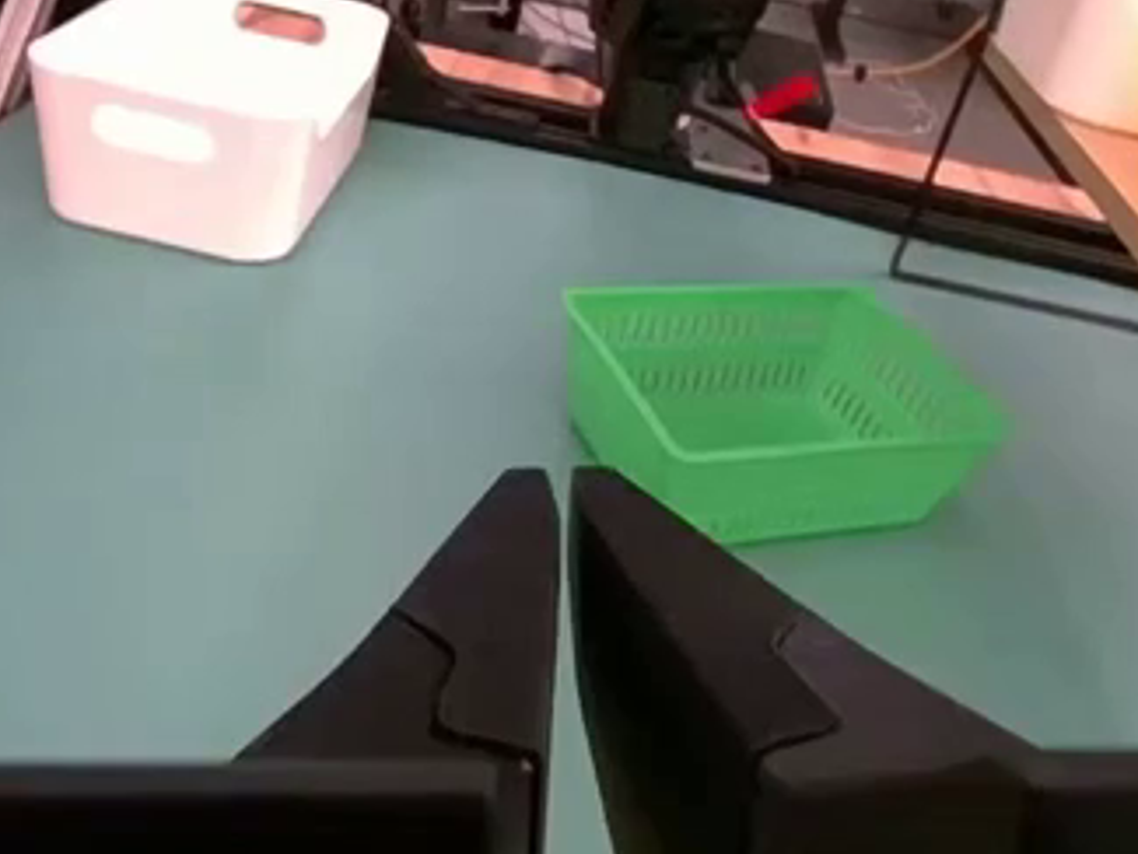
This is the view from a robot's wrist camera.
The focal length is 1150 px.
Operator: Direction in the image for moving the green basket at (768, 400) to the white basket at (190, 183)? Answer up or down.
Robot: Up
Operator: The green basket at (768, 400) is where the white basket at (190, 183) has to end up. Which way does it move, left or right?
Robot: Right
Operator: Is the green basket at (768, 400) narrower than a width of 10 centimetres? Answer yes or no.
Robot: No
